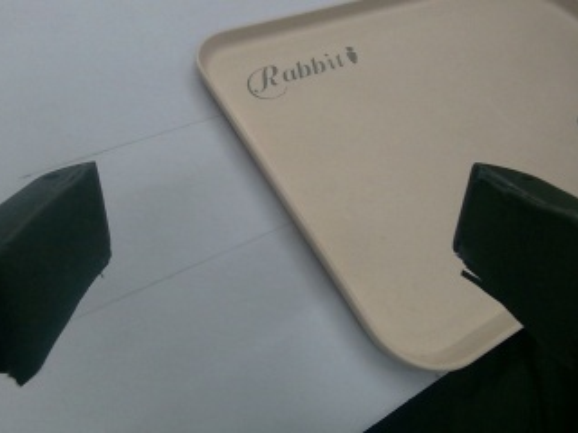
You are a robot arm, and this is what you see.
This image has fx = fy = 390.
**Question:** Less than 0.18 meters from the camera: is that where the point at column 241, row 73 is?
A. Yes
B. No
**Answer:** B. No

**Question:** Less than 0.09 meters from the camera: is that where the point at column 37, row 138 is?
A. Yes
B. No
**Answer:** B. No

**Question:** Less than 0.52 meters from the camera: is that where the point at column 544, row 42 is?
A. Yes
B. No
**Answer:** A. Yes

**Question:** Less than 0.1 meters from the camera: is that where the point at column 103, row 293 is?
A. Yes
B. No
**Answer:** B. No

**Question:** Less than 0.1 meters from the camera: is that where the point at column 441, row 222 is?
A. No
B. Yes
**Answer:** A. No

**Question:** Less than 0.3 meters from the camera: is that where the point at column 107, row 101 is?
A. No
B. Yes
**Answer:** B. Yes

